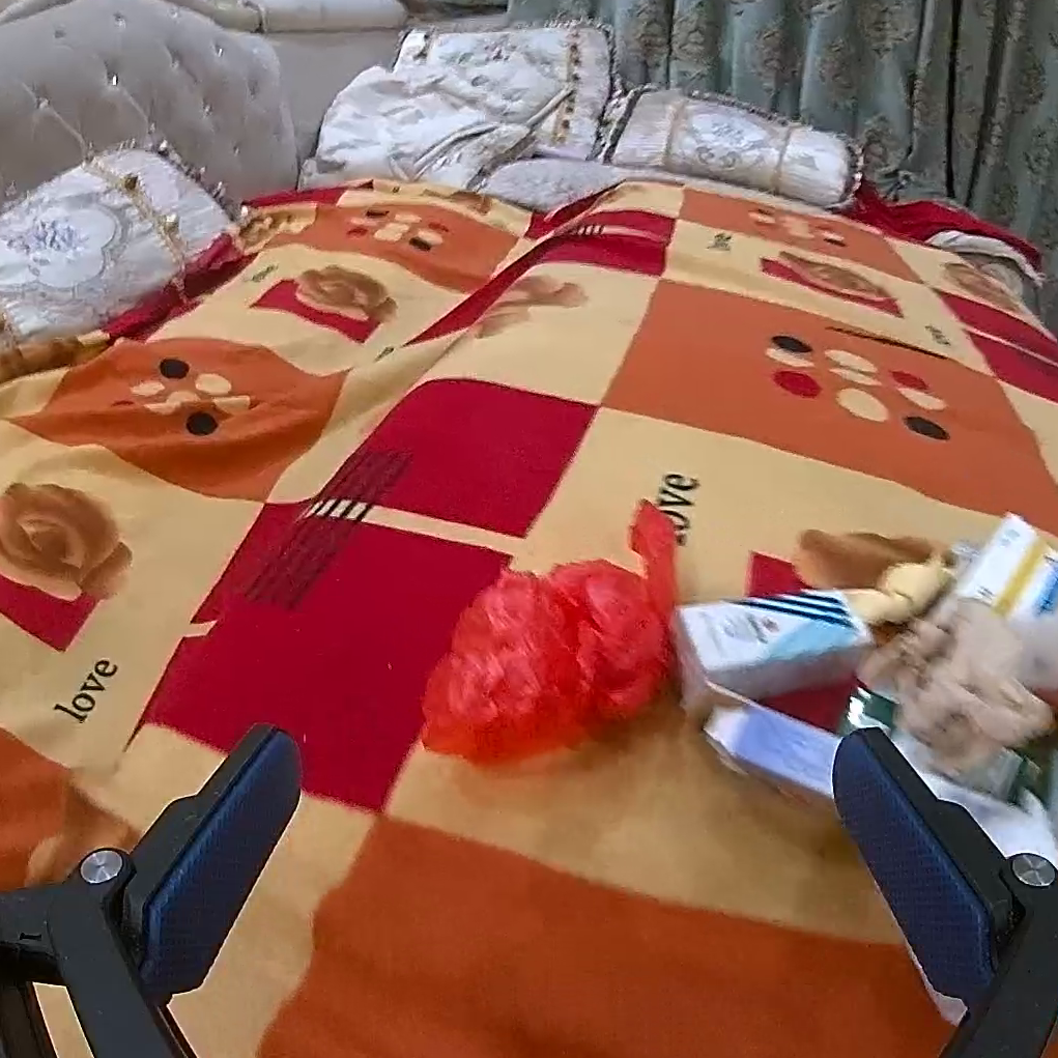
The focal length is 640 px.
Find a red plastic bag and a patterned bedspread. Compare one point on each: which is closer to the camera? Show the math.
Red plastic bag: pixel (550, 657), depth ≈ 18.5 cm
Patterned bedspread: pixel (613, 984), depth ≈ 15.4 cm
Compare the depths: 15.4 < 18.5
Closer to the camera: patterned bedspread
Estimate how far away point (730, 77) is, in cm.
140.8
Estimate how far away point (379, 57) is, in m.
1.42
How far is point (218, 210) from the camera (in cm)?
77.3
